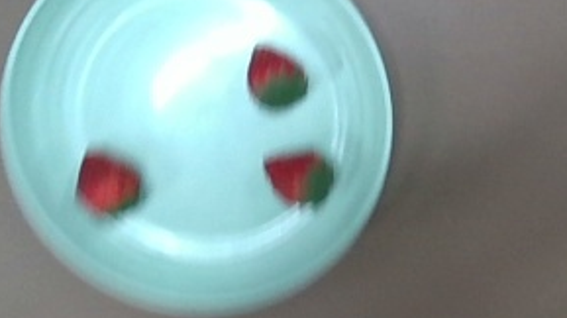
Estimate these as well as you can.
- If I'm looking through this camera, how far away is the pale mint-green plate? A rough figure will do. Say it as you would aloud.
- forty centimetres
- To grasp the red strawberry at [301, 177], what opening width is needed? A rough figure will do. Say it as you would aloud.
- three centimetres
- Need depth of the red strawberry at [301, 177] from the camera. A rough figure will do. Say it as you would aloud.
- thirty-nine centimetres
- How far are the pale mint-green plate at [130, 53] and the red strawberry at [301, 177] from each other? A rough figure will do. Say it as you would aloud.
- eleven centimetres
